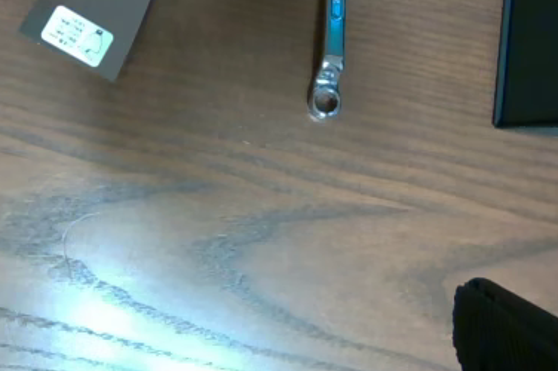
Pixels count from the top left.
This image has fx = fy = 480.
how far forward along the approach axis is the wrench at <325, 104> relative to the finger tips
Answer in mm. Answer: Around 155 millimetres
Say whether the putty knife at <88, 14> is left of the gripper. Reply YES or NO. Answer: YES
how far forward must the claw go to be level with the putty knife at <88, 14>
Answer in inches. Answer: Around 6.2 inches
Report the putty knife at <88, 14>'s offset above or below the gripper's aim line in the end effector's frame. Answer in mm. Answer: Up by 22 millimetres
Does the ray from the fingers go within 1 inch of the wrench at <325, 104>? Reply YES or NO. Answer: NO
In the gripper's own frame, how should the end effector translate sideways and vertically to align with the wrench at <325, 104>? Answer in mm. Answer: Right by 53 millimetres; down by 22 millimetres
